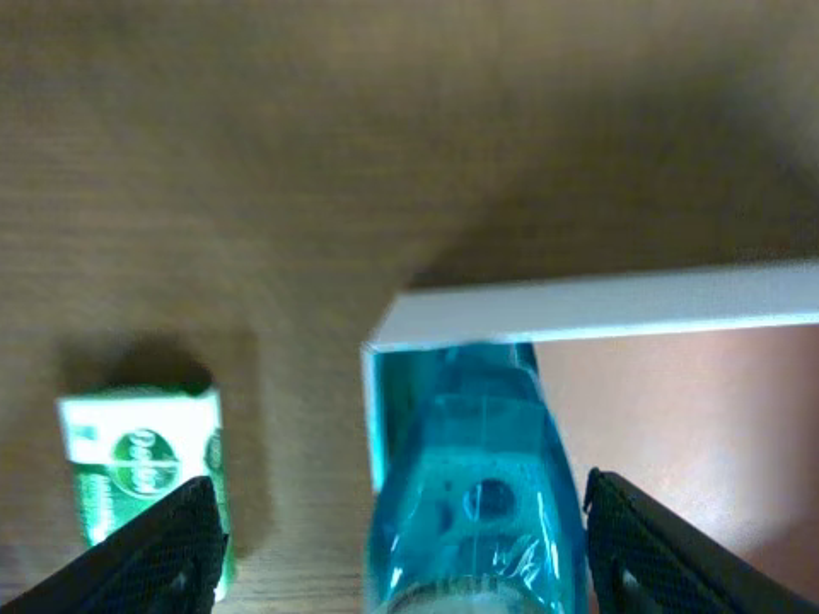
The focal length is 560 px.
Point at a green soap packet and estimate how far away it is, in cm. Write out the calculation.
Pixel: (140, 432)
Edges: (75, 470), (222, 455)
Apparent size = sqrt((222 - 75)**2 + (470 - 455)**2) = 148 px
True size ~ 5.6 cm
Distance from the camera = focal length * true size / apparent size = 560 * 5.6 / 148 = 21.2 cm
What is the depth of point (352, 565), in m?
0.243
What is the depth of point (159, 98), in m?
0.220
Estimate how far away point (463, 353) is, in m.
0.134
